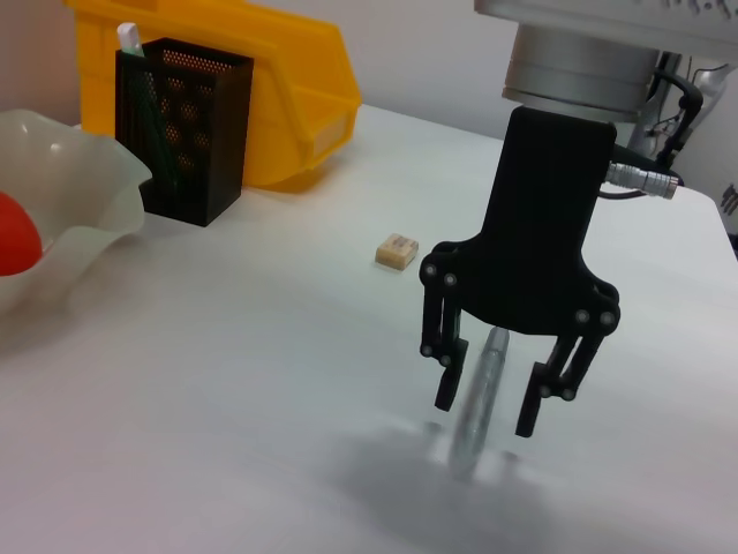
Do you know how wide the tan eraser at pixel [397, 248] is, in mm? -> around 28 millimetres
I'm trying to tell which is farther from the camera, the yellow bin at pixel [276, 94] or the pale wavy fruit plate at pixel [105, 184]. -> the yellow bin
